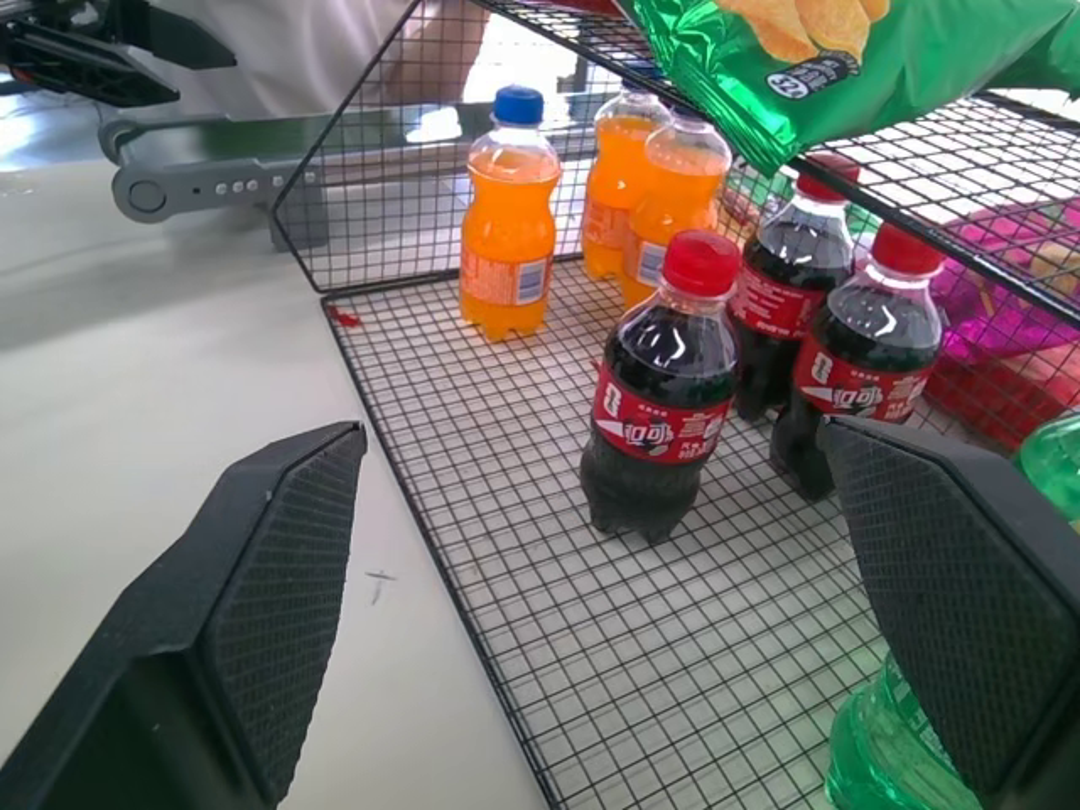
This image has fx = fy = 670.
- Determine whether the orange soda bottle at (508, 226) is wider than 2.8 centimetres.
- yes
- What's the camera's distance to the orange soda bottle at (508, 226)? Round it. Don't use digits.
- forty-one centimetres
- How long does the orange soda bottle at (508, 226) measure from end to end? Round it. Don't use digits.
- sixteen centimetres
